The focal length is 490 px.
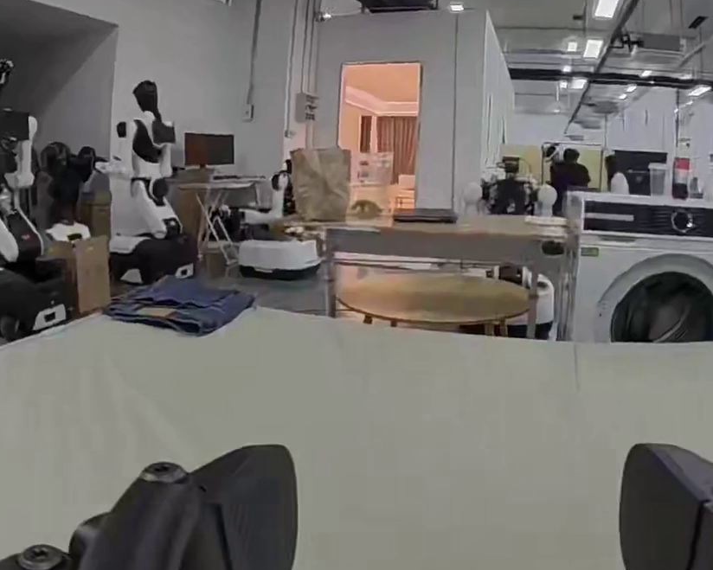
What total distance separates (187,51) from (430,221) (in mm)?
4918

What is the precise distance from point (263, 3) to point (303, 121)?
5.618 feet

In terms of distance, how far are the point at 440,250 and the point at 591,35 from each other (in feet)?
25.614

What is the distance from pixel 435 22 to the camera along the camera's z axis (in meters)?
5.813

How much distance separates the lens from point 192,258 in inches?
150.91

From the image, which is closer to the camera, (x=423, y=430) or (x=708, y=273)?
(x=423, y=430)

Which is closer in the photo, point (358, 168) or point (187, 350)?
point (187, 350)

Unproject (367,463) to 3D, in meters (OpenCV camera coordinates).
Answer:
(0.007, 0.201, 0.538)

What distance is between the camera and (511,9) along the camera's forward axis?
743.0 cm

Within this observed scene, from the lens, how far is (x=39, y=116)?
4.682 metres

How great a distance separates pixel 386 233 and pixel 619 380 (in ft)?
3.216

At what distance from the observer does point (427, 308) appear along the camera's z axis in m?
1.706

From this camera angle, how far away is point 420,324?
158.7 cm

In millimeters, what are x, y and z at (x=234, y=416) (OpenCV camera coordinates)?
(-163, 173, 633)

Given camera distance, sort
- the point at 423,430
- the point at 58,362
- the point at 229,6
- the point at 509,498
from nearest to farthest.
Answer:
the point at 509,498 → the point at 423,430 → the point at 58,362 → the point at 229,6

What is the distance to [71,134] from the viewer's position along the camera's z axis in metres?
4.602

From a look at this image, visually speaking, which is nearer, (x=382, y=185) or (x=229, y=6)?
(x=382, y=185)

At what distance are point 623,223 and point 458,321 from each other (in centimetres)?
60.9

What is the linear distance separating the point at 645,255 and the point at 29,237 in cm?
298.6

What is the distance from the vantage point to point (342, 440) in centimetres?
58.5

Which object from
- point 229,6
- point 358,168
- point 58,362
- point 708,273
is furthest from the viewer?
point 229,6

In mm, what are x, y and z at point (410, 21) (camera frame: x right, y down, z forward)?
(623, -3503, 5904)

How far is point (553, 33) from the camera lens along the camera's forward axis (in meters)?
7.272
